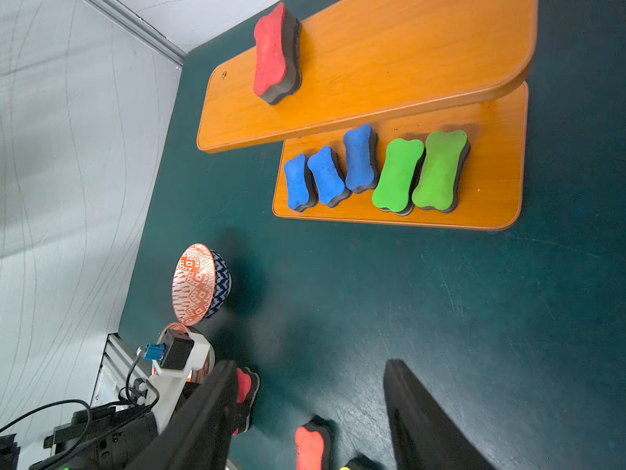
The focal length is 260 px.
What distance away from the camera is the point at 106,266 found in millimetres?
627

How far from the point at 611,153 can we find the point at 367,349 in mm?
256

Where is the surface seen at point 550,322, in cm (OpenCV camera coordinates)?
(18.5, 6.4, 21.6)

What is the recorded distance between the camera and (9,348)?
518 millimetres

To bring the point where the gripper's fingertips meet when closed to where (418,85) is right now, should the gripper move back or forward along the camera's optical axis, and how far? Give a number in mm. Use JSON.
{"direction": "forward", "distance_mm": 62}

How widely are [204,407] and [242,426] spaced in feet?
1.130

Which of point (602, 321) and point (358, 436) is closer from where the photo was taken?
point (602, 321)

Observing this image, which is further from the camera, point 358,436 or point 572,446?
point 358,436

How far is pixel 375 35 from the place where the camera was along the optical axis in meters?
0.181

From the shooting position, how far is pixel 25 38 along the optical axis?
1.591 feet

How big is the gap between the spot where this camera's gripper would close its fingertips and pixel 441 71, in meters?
0.164

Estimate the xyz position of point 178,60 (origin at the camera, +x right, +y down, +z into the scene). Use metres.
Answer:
(-0.370, -0.447, 0.695)

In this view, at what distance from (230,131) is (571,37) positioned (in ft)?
1.053

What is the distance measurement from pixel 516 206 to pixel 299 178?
229 mm

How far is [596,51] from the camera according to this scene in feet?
0.762

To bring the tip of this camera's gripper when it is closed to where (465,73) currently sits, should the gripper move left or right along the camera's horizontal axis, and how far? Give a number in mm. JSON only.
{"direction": "right", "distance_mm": 81}

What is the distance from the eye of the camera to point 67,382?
0.599m

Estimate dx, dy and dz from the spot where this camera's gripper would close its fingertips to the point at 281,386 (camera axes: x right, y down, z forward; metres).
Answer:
(-0.041, 0.132, 0.244)

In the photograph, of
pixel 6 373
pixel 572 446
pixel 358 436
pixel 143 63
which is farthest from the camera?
pixel 143 63

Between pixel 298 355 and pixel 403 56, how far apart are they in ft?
1.006

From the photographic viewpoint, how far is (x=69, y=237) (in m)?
0.567

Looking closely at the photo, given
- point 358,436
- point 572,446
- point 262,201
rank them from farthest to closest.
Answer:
point 262,201 > point 358,436 > point 572,446

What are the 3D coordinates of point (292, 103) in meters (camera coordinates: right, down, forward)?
(-0.018, -0.102, 0.216)

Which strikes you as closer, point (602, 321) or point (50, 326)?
point (602, 321)

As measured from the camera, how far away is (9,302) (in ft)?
1.673

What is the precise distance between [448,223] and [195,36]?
0.731 meters

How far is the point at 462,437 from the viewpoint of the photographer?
65 mm
